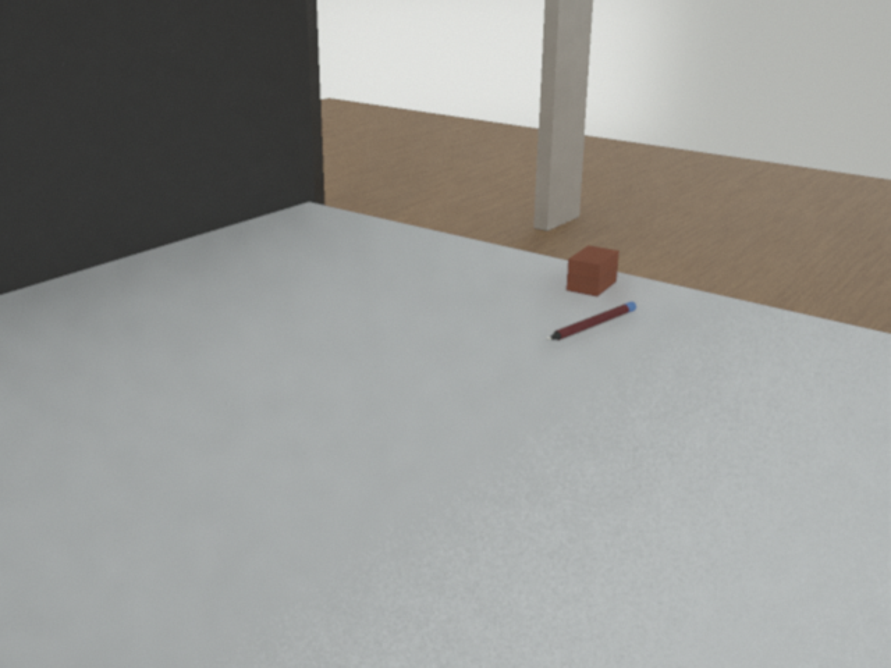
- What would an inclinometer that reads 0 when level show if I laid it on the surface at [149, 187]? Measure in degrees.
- 90°
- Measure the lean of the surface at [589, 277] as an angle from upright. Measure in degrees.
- 0°
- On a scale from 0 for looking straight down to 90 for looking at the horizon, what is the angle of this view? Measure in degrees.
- 67°
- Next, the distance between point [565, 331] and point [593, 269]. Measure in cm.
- 12.8 centimeters
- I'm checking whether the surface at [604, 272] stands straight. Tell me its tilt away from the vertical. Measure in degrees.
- 1°
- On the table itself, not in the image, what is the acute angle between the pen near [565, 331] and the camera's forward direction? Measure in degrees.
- 47°
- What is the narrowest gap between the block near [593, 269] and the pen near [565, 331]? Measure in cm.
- 4.4 centimeters
